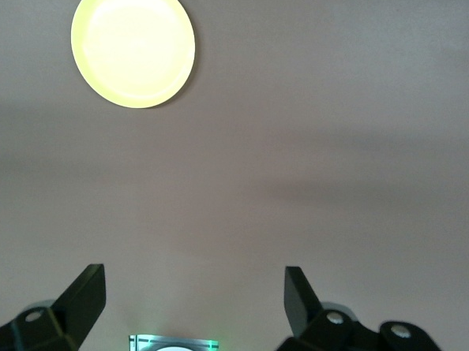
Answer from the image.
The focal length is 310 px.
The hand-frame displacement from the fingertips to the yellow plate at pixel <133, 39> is 4.6 in to the left, 8.3 in up and 12.9 in forward.
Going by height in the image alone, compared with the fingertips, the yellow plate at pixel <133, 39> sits higher.
